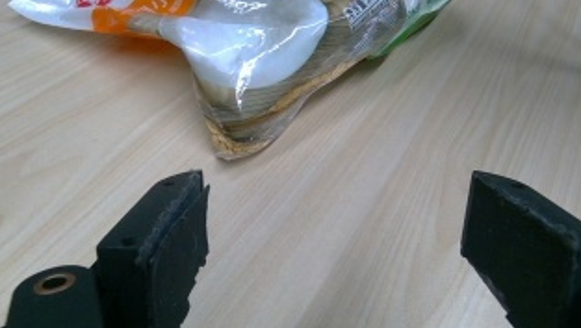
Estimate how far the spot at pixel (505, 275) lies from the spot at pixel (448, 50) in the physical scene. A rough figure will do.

Measured in 3D, the distance from the spot at pixel (448, 50) to the spot at pixel (505, 275) is 23 centimeters.

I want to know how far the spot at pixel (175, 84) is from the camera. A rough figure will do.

The distance from the camera to the spot at pixel (175, 84) is 24 centimeters.

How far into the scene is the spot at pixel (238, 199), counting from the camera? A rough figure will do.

In camera coordinates, the spot at pixel (238, 199) has a depth of 19 centimeters.

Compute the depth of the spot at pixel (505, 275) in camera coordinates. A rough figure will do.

The picture puts the spot at pixel (505, 275) at a depth of 9 centimeters.

